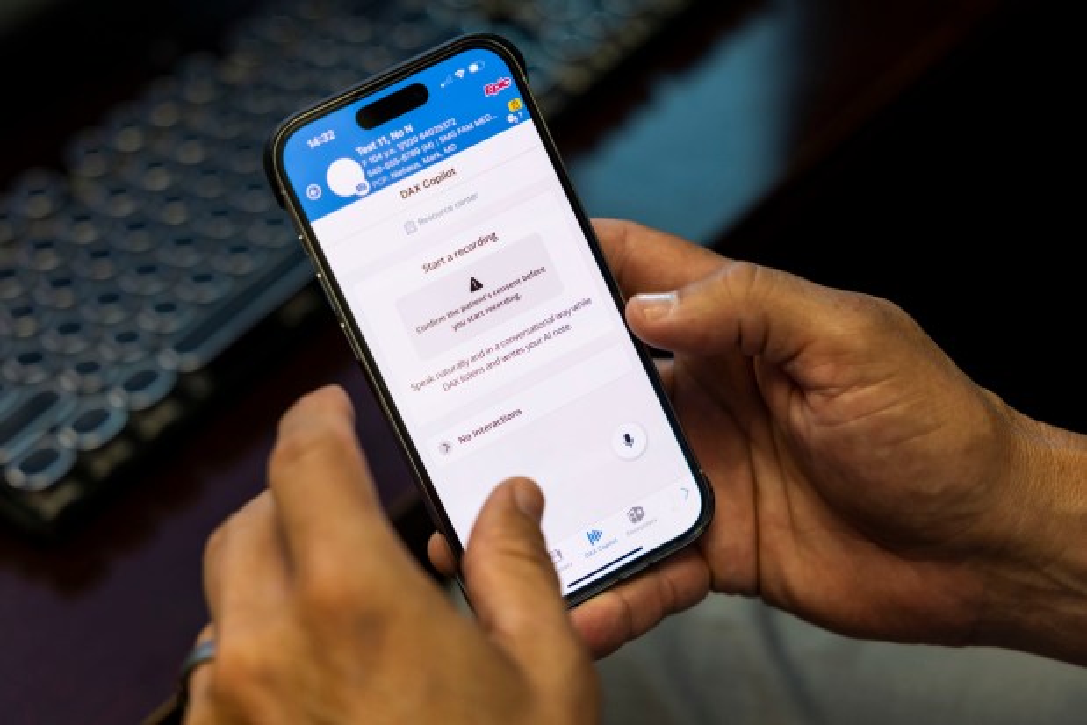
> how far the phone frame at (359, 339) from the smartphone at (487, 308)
Estimated: 3.3 centimeters.
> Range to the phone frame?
Roughly 47.5 centimeters.
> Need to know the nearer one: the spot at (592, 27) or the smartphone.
Should be the smartphone.
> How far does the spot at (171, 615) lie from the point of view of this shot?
About 48.6 centimeters.
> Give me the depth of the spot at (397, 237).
It's about 47.8 centimeters away.
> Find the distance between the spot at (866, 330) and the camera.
Roughly 48.1 centimeters.
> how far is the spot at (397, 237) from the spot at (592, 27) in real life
I'd say 12.2 centimeters.
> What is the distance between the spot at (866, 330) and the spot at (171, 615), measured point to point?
They're about 19.0 centimeters apart.
